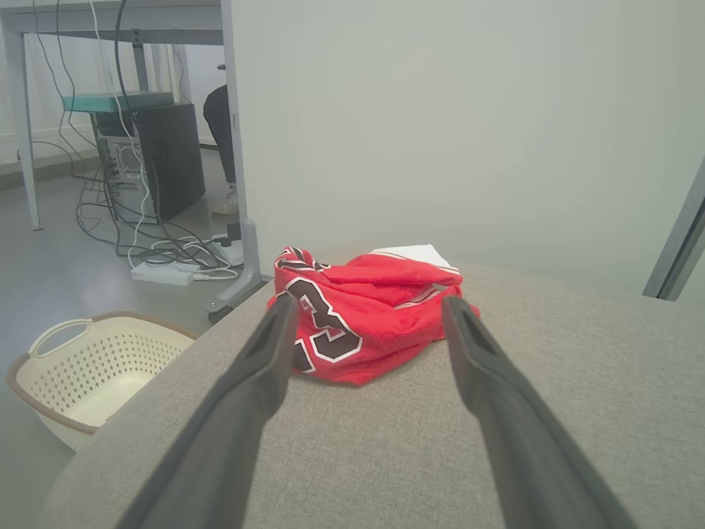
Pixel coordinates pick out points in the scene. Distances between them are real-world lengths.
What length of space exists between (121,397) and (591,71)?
1060 millimetres

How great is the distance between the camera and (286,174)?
2.879ft

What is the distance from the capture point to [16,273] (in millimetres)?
1173

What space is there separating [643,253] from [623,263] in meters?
0.04

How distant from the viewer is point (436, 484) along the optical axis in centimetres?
20.7

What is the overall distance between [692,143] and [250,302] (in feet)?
2.47

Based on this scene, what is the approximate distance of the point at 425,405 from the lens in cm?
25.9

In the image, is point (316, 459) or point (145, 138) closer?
point (316, 459)

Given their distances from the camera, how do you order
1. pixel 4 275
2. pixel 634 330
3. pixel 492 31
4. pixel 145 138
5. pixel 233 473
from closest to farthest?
pixel 233 473
pixel 634 330
pixel 492 31
pixel 4 275
pixel 145 138

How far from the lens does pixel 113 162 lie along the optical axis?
1407 mm

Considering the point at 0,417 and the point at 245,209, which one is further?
the point at 245,209

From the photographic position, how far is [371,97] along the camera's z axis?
0.74 m

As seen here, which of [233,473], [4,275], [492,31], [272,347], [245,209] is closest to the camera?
[233,473]

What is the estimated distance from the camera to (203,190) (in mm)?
2103

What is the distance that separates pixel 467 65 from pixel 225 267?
96.8 cm

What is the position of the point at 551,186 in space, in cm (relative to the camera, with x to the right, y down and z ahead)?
(38.3, -15.0, 67.2)

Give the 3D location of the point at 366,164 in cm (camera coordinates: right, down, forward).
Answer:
(3.1, -21.5, 79.5)

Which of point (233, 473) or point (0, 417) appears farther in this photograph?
point (0, 417)

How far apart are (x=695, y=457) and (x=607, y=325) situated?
0.16 metres

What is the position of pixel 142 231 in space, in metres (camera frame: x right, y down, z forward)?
(-0.852, -0.131, 1.523)

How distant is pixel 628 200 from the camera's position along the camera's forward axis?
63.1 cm

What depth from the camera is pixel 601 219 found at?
0.66m

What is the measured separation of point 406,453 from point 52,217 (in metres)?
1.91
